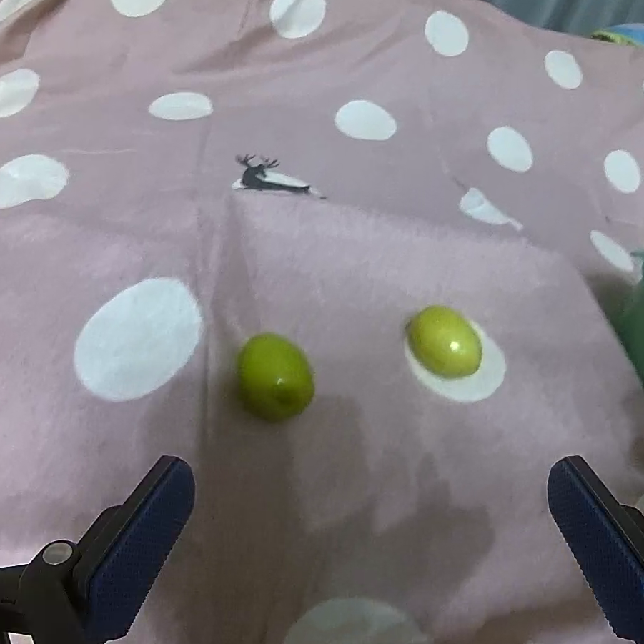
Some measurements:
If this image were projected onto a see-through screen, is the smaller green fruit at (442, 339) on the left or right for viewers on the projector's side?
Answer: right
What sign is the smaller green fruit at (442, 339)'s horizontal offset from centre if leftward counts as positive, negative or positive?
Answer: negative
